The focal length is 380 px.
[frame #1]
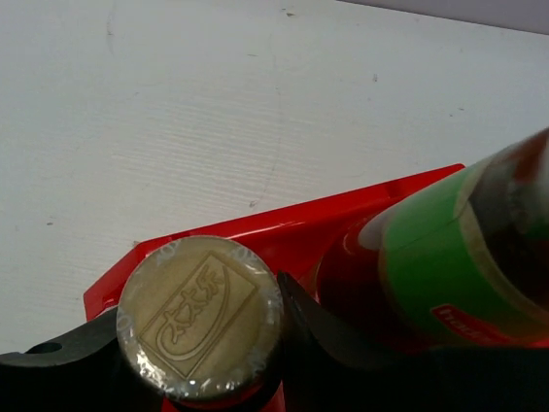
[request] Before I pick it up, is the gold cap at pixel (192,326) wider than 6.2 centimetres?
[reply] No
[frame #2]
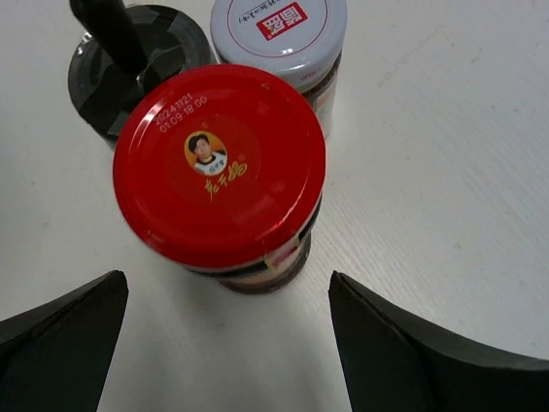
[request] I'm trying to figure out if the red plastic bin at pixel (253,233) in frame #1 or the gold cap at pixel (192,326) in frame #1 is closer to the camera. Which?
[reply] The gold cap
